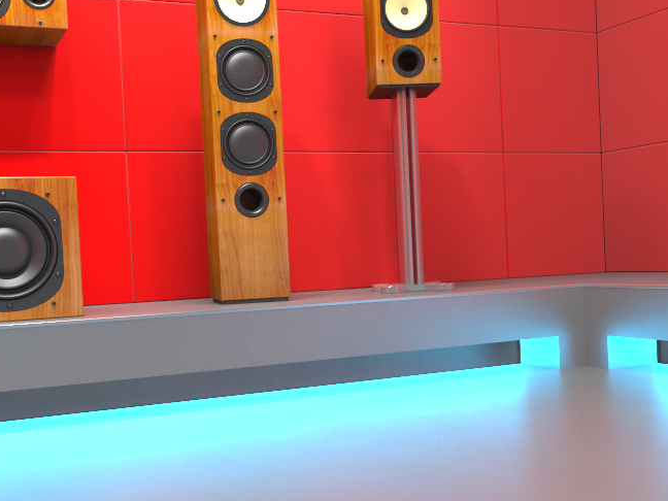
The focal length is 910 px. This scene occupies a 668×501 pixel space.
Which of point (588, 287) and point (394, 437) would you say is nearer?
point (394, 437)

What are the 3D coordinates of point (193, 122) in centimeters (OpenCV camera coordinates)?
(-48, -43, 311)

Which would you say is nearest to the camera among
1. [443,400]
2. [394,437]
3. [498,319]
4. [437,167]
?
[394,437]

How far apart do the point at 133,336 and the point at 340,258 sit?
1.25 m

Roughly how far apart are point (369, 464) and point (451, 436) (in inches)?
10.8

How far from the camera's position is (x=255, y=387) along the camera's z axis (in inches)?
101

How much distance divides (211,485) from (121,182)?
1.67m

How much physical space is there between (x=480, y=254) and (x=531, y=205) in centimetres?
31

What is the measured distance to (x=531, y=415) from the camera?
2026 millimetres

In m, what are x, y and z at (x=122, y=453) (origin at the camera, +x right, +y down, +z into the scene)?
(-0.43, 0.41, 1.82)

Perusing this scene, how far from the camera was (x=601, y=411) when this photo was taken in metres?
2.04

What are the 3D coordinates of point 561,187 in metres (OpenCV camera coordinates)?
(0.93, -0.26, 3.78)

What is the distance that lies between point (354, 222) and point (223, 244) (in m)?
0.85

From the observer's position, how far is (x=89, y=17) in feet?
9.76

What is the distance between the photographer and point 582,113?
3835 mm

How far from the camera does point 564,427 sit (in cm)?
188

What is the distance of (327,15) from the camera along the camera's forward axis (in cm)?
334

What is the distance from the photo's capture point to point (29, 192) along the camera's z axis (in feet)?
7.52

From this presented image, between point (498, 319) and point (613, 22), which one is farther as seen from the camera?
point (613, 22)

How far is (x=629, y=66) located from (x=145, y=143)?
6.45ft

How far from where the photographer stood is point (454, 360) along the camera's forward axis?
2.84m

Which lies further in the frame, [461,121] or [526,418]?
[461,121]

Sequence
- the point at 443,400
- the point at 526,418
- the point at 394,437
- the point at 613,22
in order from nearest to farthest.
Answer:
1. the point at 394,437
2. the point at 526,418
3. the point at 443,400
4. the point at 613,22
